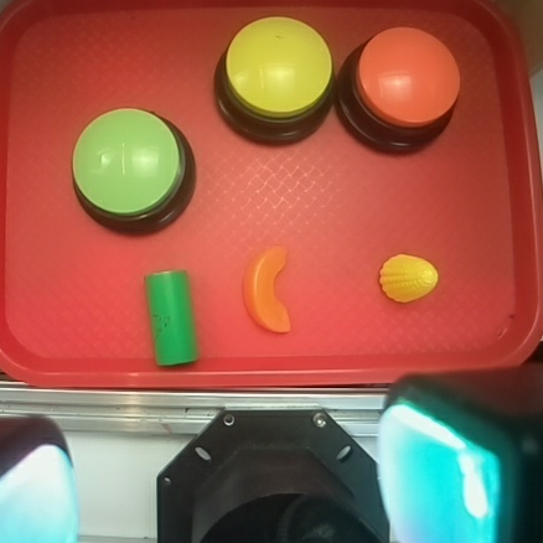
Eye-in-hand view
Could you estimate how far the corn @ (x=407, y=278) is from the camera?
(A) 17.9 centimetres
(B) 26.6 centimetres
B
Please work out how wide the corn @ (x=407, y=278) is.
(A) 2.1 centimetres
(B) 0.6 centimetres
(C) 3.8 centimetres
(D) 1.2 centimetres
C
